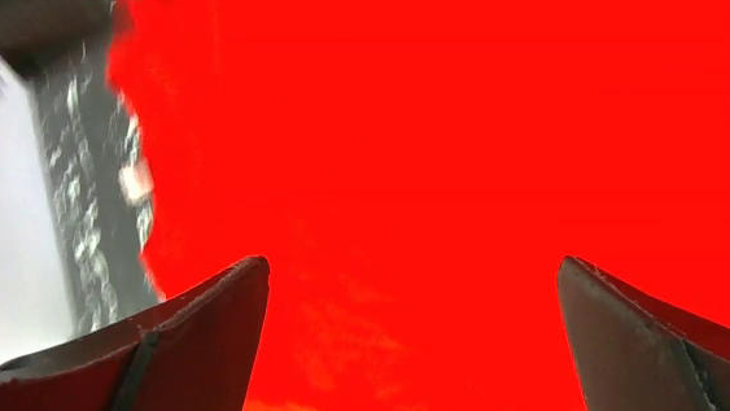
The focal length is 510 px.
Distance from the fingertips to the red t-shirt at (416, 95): 13.7 cm.
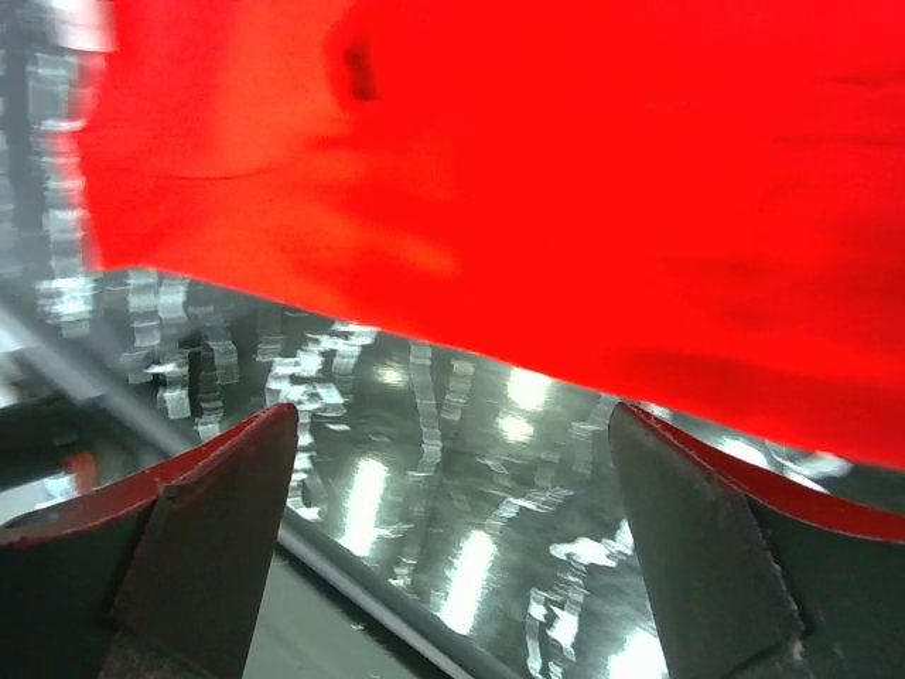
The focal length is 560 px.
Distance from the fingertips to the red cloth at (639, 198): 9.5 cm.
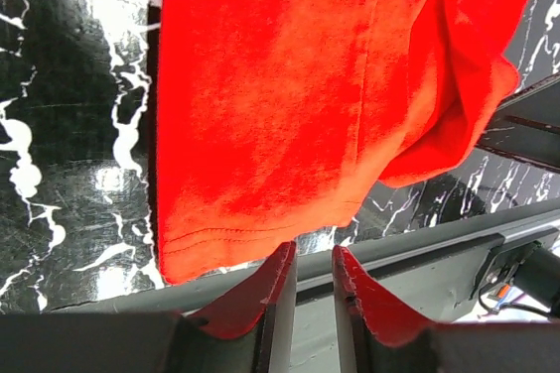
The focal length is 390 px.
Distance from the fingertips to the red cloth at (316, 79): 8.2 cm.
